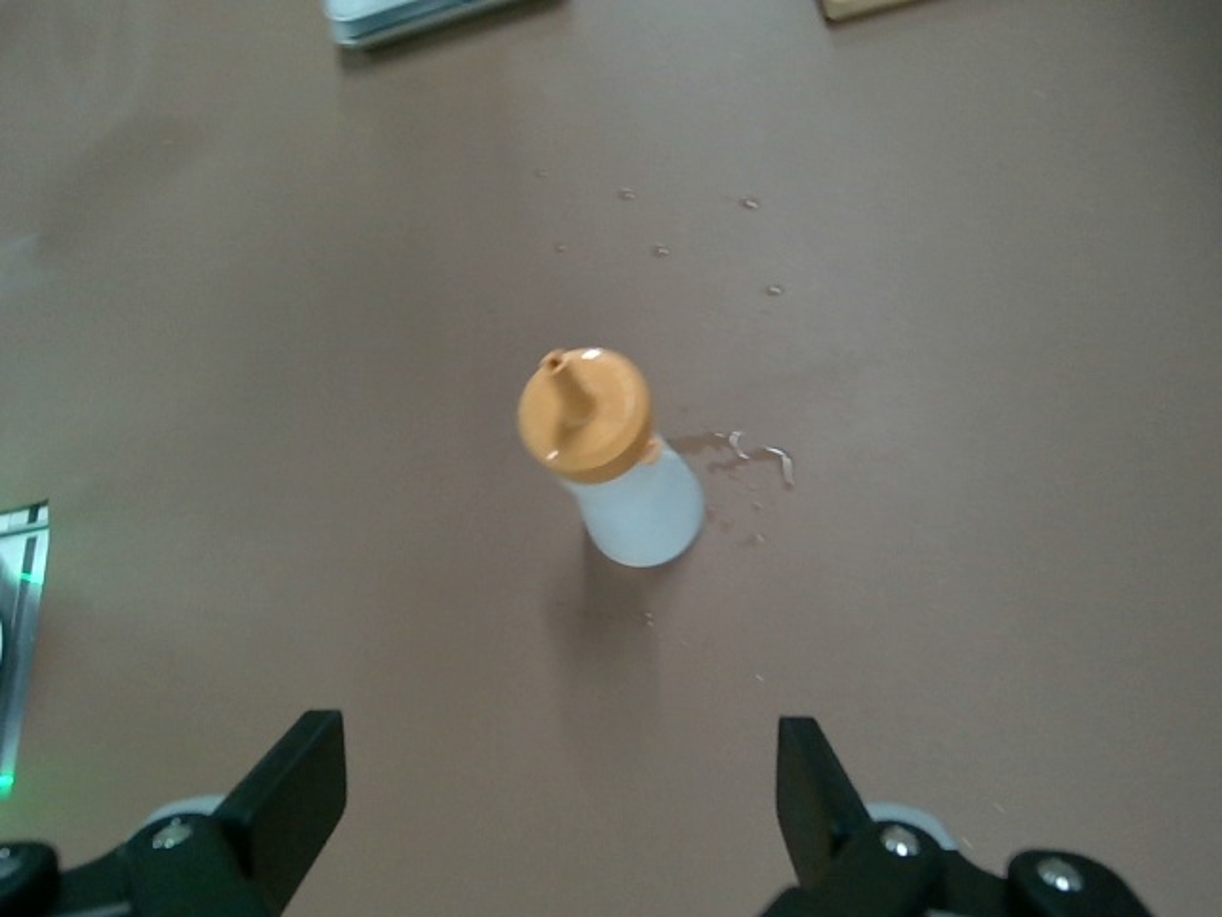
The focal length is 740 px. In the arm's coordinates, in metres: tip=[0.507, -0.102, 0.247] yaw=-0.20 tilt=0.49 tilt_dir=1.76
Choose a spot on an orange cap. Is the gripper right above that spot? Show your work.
Orange cap: at (583, 409)
Where the gripper would land: (688, 723)
Gap right in the image ≈ -0.015 m
Gap up in the image ≈ 0.110 m
Image right, in the arm's axes = (cos(yaw), sin(yaw)) = (cos(-0.20), sin(-0.20)) = (0.980, -0.199)
Image up, in the arm's axes = (-sin(yaw), cos(yaw)) = (0.199, 0.980)
Move = gap right × image right + gap up × image up = -0.015 × (0.980, -0.199) + 0.110 × (0.199, 0.980) = (0.007, 0.111) m
Goal = tip + move = (0.507, -0.102) + (0.007, 0.111) = (0.514, 0.009) m
Length of the move = √(0.007² + 0.111²) = 0.111 m
Lined up (within 0.02 m)? 0.111 ≥ 0.02, so no
